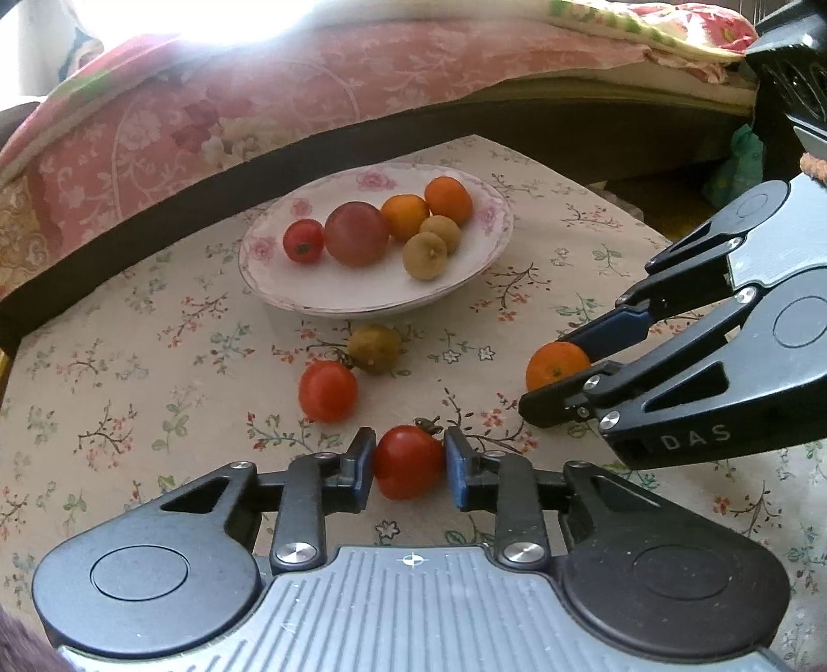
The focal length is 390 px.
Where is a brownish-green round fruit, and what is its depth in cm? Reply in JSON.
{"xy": [374, 348], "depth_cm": 18.8}
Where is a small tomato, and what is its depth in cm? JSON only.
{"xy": [303, 240], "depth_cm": 24.2}
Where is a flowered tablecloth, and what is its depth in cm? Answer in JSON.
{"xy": [155, 362], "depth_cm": 21.9}
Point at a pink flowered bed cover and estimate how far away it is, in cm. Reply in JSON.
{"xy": [258, 92], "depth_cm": 27.7}
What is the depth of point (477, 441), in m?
0.171
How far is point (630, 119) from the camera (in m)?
0.487
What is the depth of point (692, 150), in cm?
62.8
